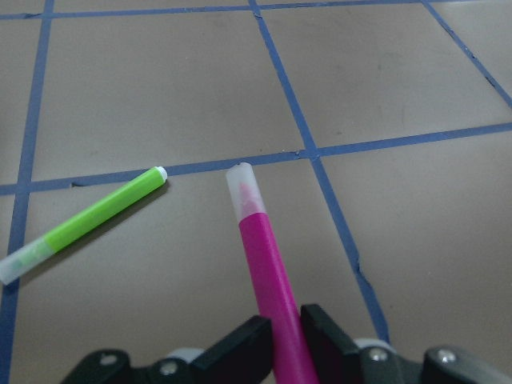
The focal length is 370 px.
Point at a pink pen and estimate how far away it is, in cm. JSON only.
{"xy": [294, 368], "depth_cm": 13.0}
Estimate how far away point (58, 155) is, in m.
0.311
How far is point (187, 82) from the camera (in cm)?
37.5
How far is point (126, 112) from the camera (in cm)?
34.5
